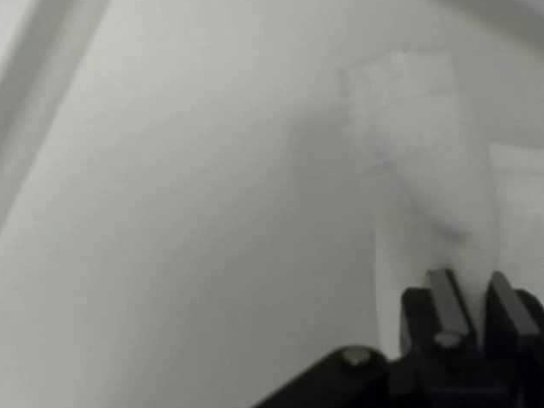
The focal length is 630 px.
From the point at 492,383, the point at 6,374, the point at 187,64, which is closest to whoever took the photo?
the point at 492,383

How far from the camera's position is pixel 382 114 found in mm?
180

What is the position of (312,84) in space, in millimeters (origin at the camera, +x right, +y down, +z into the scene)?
(17, -48, 256)

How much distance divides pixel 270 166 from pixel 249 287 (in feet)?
0.16

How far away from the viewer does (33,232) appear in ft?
0.77

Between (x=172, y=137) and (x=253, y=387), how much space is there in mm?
100

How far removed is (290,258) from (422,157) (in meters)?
0.09

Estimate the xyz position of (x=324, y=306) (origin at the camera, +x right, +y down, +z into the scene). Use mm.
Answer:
(21, 40, 246)

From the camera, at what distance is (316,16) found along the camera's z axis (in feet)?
0.85

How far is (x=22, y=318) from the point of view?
0.761ft

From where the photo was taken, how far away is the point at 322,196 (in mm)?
251

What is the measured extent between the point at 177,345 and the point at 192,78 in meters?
0.10

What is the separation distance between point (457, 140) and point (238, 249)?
4.05 inches

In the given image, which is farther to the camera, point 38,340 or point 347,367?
point 38,340

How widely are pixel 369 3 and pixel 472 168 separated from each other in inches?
4.72

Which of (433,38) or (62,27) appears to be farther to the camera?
(433,38)

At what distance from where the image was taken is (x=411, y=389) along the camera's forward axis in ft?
0.39

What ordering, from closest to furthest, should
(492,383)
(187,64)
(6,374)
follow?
(492,383) < (6,374) < (187,64)

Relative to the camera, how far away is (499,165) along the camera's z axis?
25.9cm

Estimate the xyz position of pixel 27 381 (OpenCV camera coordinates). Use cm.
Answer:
(-8.4, 6.2, 22.9)

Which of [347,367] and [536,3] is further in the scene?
[536,3]

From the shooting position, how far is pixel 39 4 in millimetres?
224

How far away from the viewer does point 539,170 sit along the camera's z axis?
0.857 feet
